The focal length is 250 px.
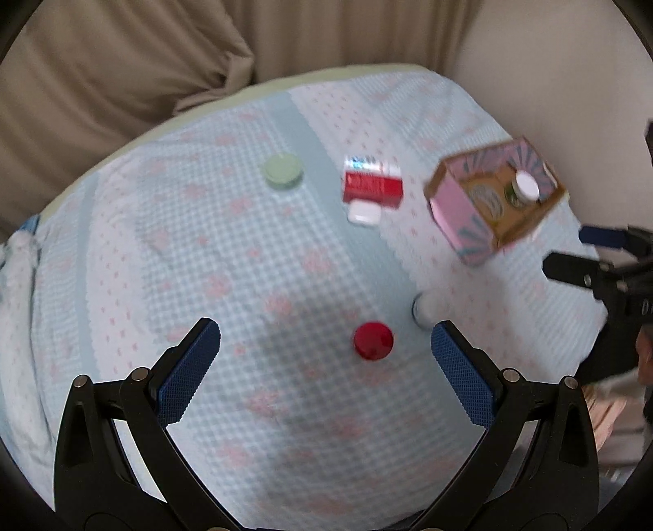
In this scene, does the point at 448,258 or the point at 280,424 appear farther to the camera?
the point at 448,258

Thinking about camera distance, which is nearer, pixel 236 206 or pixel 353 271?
pixel 353 271

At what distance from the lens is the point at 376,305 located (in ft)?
1.146

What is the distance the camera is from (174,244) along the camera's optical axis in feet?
1.263

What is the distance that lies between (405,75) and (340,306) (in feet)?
2.427

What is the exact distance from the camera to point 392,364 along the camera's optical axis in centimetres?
31.2

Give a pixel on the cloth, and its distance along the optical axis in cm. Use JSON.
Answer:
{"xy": [253, 261], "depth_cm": 37.5}

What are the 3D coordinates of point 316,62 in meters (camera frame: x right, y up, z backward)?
(-0.033, 0.641, -0.674)

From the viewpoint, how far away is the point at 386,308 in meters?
0.348

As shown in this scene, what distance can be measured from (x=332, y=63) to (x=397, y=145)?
19.00 inches

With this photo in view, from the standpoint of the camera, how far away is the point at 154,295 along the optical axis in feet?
1.129

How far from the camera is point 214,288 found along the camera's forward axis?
35.4 cm

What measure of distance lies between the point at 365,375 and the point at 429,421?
0.396 ft

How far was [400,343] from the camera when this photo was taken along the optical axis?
0.325 meters

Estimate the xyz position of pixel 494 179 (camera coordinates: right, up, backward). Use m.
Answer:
(0.376, 0.163, -0.455)

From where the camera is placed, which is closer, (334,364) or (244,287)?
(334,364)

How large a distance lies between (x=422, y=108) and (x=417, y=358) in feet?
1.952

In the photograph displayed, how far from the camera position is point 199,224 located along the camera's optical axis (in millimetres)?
403
